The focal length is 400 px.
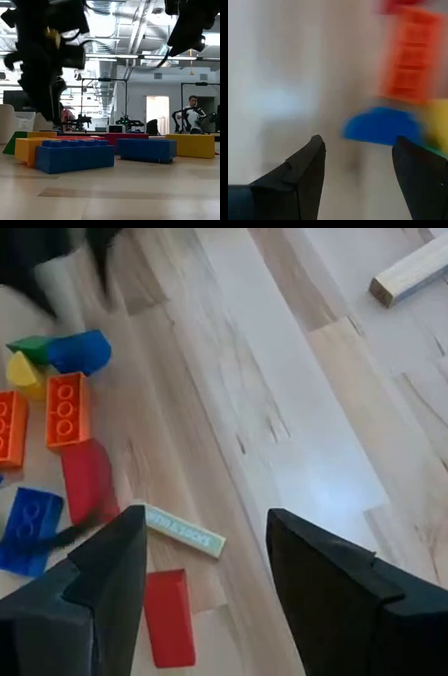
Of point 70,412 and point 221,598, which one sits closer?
point 221,598

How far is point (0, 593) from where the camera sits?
299 mm

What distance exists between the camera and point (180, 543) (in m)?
0.301

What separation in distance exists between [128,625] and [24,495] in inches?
10.01

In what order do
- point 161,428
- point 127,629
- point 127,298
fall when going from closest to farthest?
point 127,629
point 161,428
point 127,298

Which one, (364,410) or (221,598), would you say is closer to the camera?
(221,598)

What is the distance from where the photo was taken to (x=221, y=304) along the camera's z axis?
361 mm

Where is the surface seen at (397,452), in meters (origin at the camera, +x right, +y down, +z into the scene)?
(0.123, 0.001, 0.309)

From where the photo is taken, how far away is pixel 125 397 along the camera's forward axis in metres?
0.341

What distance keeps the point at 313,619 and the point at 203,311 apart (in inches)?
12.64

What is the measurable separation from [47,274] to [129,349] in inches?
5.29

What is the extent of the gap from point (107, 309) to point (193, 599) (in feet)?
0.882

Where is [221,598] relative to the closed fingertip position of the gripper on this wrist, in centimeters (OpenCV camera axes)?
(0.1, 8.4, 17.8)

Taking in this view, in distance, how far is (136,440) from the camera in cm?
32.9

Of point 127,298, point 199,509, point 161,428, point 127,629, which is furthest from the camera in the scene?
point 127,298

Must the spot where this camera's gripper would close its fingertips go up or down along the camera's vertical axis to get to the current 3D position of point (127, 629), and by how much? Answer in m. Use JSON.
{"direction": "down", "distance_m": 0.018}

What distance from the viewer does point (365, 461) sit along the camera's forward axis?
0.309m

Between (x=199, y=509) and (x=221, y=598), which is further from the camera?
(x=199, y=509)

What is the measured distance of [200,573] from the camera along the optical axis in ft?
0.963

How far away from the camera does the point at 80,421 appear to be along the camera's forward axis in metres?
0.312

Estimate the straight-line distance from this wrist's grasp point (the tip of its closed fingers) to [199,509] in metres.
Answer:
0.200

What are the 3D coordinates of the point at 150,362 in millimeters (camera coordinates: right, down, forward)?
(-64, -78, 349)

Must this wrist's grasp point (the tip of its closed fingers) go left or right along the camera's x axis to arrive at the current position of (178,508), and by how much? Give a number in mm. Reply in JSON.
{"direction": "left", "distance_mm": 31}

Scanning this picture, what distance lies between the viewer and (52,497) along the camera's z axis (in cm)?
29.8

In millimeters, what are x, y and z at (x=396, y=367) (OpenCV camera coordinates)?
(130, -64, 329)

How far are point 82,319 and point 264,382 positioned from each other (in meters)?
0.184

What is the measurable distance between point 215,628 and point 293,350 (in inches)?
8.74
